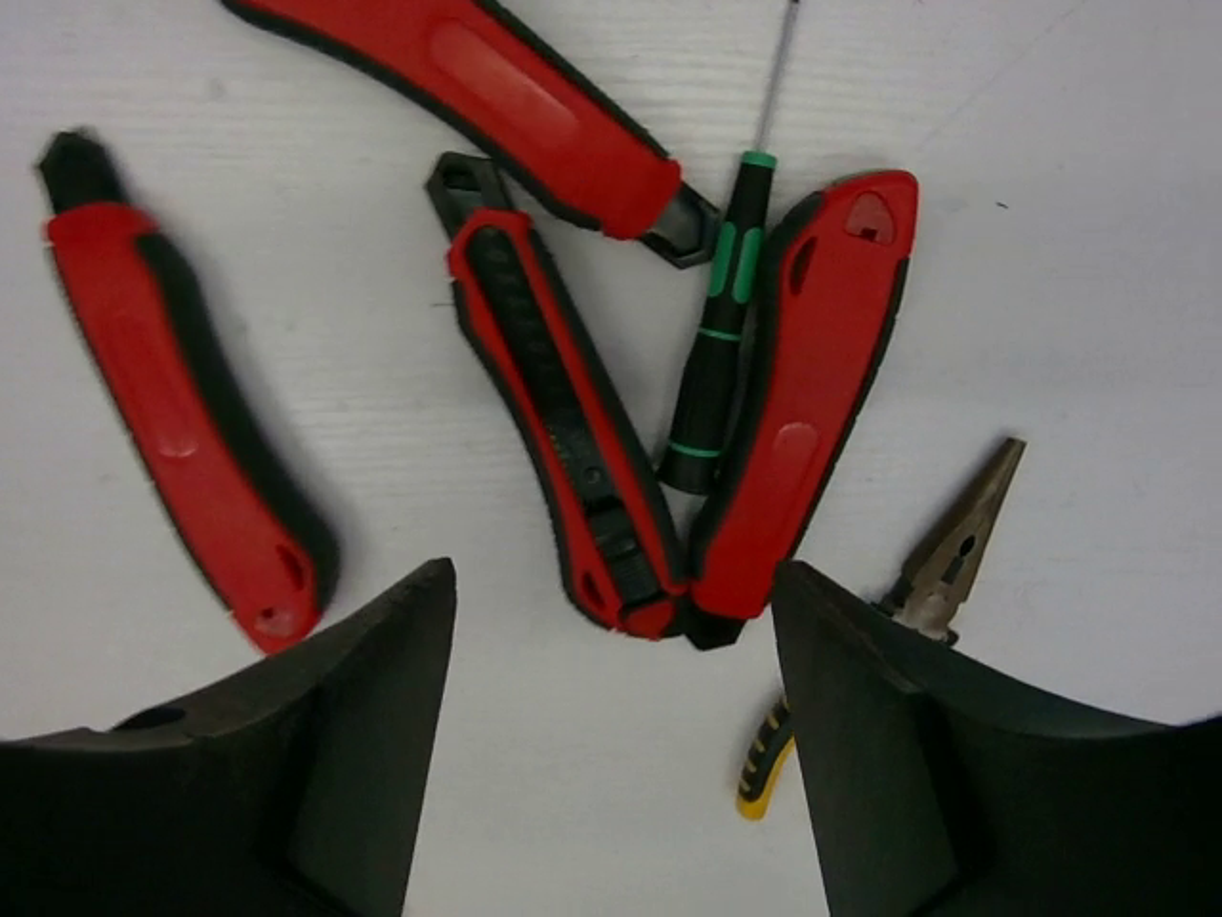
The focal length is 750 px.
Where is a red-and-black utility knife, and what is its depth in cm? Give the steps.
Location: (256, 539)
Edge pixels: (122, 418), (225, 363)
Apparent span = sqrt((225 - 122)^2 + (418 - 363)^2) = 117 px
Physical span: about 3.2 cm
Distance = focal length * physical span / apparent span = 750 * 3.2 / 117 = 20.5 cm
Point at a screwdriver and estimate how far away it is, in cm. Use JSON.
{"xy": [711, 377], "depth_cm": 21.9}
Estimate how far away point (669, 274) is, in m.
0.22
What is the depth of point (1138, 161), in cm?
21.1
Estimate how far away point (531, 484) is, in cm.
24.3
